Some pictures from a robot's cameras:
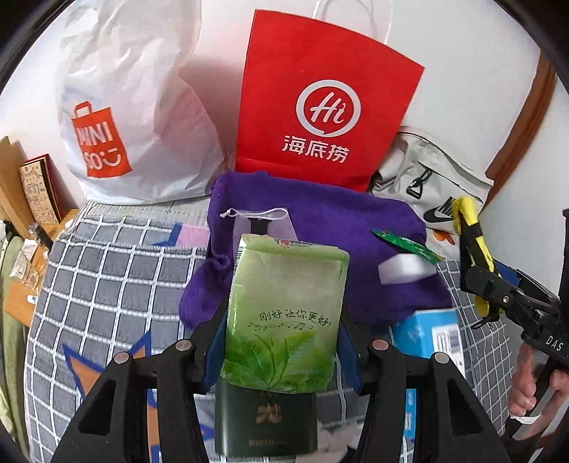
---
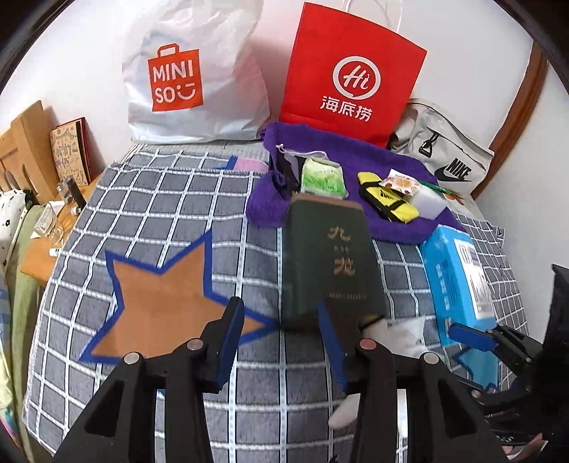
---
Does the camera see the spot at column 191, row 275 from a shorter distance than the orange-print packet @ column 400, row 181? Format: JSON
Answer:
{"result": true}
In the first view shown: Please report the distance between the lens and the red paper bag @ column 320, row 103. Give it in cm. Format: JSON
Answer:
{"result_cm": 23.0}
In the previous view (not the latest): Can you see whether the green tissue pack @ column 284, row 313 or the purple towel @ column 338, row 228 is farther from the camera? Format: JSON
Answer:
{"result": "purple towel"}
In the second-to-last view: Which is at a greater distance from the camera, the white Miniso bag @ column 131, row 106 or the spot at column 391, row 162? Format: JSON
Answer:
{"result": "spot at column 391, row 162"}
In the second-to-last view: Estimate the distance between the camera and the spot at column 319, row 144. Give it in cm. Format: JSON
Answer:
{"result_cm": 28.0}
